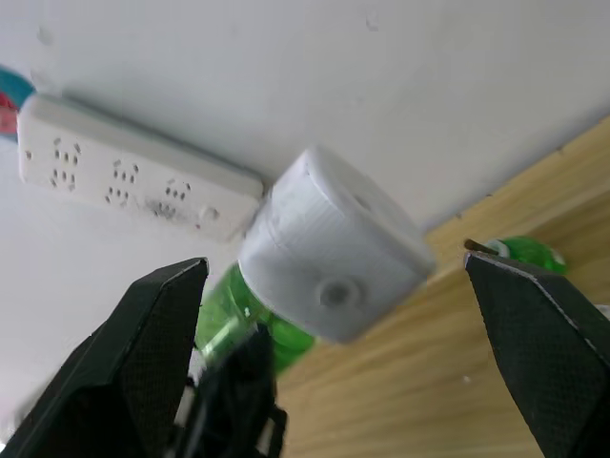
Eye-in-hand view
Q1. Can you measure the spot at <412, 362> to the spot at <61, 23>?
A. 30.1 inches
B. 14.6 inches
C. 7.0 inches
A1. B. 14.6 inches

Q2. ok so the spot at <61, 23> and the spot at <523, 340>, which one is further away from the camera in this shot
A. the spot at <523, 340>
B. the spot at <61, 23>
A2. B. the spot at <61, 23>

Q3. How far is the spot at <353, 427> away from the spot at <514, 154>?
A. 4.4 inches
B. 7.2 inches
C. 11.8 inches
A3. C. 11.8 inches

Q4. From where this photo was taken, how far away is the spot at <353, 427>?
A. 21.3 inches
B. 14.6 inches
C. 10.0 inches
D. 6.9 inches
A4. B. 14.6 inches

